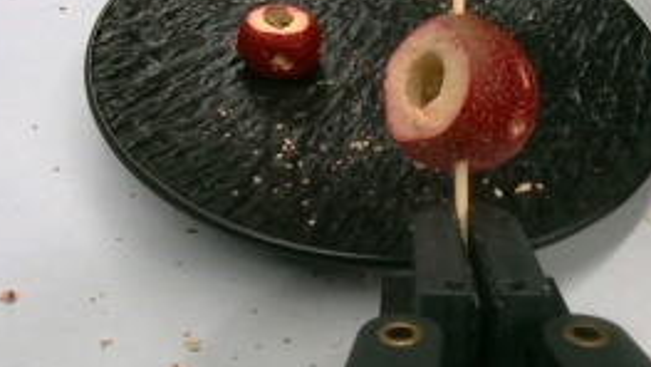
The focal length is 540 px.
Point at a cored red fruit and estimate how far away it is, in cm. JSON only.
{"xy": [459, 75], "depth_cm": 8.2}
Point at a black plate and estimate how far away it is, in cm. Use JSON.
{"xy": [268, 154], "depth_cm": 16.8}
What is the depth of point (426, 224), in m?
0.099
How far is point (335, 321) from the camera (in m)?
0.150
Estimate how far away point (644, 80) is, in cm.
19.8
